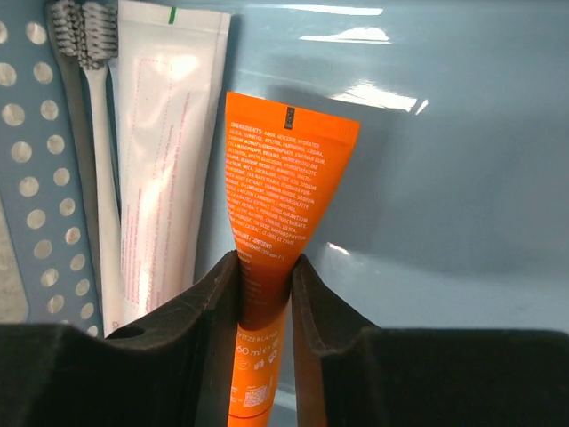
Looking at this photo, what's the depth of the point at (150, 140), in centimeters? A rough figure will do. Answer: 15 centimeters.
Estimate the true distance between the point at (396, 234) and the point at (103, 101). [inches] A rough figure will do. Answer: 5 inches.
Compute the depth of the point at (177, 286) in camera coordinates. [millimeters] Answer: 175 millimeters.
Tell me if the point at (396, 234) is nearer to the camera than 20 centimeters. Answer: Yes.
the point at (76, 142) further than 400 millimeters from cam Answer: No.
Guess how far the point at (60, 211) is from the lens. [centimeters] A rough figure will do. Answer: 17 centimeters.
